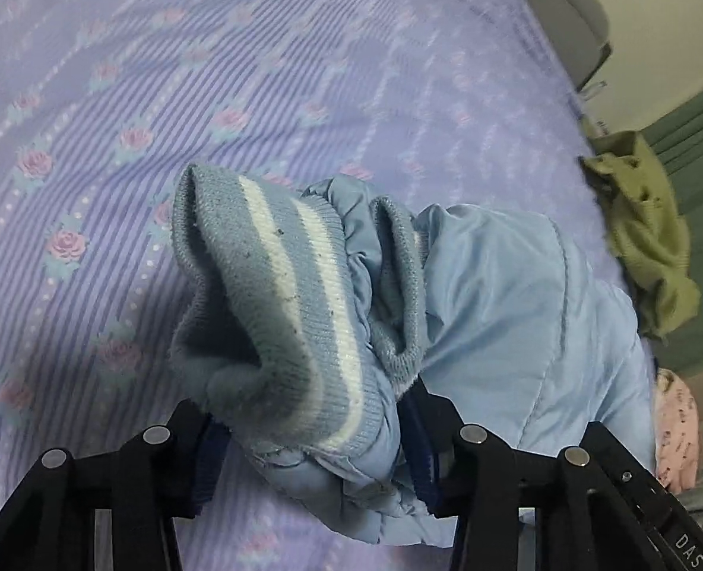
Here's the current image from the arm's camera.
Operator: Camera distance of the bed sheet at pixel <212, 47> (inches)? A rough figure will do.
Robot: 9
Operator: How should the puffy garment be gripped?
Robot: Pinch a thick fold firmly but gently, so the smooth fabric doesn't slip or snag.
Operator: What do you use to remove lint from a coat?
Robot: A lint roller
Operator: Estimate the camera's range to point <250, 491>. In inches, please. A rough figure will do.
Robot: 7
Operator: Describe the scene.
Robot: A light blue padded garment with a striped ribbed band lies bunched up between black gripper fingers. Under it is a purple striped cloth printed with pink roses. A green cloth and a pinkish patterned one are off to the right.
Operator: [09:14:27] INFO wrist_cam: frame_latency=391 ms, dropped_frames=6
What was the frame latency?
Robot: 391 ms
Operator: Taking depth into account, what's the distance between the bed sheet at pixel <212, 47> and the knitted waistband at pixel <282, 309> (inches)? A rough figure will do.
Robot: 10
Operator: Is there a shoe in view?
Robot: No, there isn't.
